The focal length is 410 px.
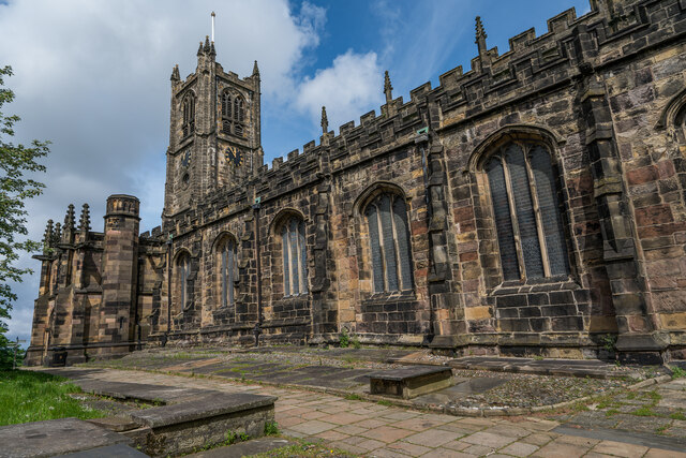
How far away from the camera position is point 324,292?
1468 centimetres

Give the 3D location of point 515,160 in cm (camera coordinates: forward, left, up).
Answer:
(1123, -477, 190)

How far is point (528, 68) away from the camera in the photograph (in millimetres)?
10672

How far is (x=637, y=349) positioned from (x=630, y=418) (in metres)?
3.67

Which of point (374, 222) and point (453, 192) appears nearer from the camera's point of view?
point (453, 192)

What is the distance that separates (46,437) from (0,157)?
37.7 feet

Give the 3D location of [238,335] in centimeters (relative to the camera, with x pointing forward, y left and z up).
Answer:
(1834, 473, -480)

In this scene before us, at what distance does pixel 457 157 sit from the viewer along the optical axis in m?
12.0

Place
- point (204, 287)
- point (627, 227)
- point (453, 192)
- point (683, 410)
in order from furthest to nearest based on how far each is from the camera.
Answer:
point (204, 287)
point (453, 192)
point (627, 227)
point (683, 410)

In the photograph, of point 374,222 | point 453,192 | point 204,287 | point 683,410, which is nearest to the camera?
point 683,410

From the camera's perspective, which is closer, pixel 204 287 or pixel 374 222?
pixel 374 222

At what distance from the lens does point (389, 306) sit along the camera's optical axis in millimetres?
13195

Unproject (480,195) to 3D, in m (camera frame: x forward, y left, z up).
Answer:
(11.59, -3.94, 0.95)

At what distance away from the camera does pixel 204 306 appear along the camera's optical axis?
2241 cm

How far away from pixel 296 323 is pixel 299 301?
0.88m

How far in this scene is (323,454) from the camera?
4.11 metres

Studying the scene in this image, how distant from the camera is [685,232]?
8234 millimetres

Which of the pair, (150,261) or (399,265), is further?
(150,261)

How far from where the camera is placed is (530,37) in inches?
549

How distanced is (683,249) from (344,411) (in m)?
7.55

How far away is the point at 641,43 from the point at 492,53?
899 cm

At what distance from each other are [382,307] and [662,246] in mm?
7665

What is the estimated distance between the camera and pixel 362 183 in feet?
48.0
